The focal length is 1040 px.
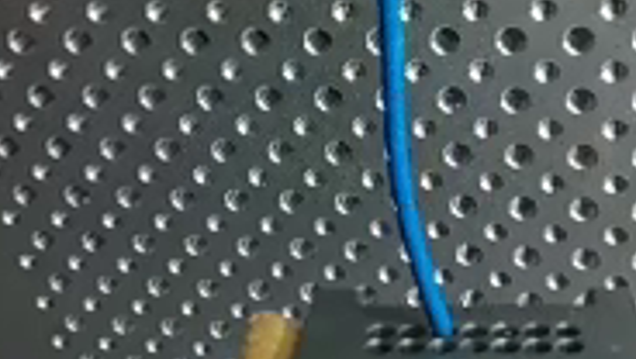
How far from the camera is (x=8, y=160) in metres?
0.386

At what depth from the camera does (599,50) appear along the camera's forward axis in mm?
296

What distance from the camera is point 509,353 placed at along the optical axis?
115 mm

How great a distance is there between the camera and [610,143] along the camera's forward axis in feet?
1.024

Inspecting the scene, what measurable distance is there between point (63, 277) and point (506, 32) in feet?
0.662

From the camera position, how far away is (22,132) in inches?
14.83

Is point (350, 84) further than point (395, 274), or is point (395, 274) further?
point (395, 274)

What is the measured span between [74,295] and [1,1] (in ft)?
0.396

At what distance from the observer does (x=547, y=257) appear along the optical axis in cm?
34.2

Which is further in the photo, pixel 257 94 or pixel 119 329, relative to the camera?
pixel 119 329

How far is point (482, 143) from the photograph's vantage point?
32.5 cm

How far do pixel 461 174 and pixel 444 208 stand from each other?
0.61 inches

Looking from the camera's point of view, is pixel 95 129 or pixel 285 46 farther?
pixel 95 129

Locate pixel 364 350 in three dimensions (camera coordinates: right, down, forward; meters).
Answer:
(0.005, 0.020, 0.119)

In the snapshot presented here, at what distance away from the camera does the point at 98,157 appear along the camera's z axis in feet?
1.224

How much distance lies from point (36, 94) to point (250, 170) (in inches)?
3.01

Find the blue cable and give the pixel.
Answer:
[395,74]

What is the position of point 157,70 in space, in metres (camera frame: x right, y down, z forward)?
(-0.051, -0.035, 0.346)
